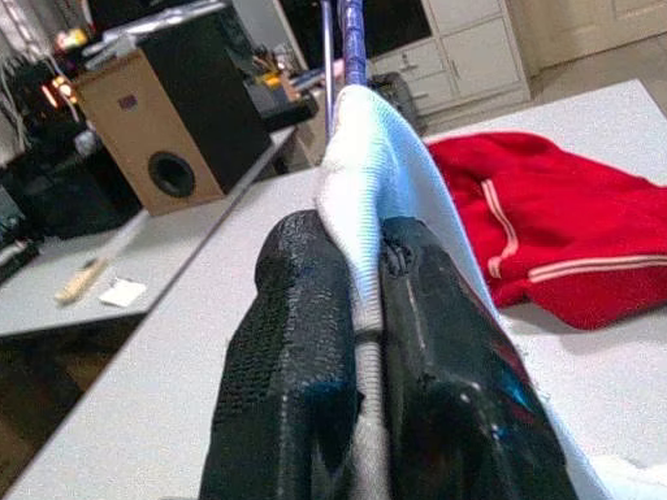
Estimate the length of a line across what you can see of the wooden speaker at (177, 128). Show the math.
Actual span ≈ 32.4 cm
Endpoints: (140, 44), (210, 199)
Span in pixels = √((210 - 140)² + (199 - 44)²) = 170 px
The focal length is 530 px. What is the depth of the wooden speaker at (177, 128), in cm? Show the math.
Distance from the camera = focal length · actual span / span in pixels = 530 · 32.4 / 170 = 101.0 cm
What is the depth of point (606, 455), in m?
0.33
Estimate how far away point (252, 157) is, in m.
1.16
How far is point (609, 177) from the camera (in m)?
0.52
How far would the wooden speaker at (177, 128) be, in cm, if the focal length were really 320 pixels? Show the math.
Distance from the camera = focal length · actual span / span in pixels = 320 · 32.4 / 170 = 61.0 cm
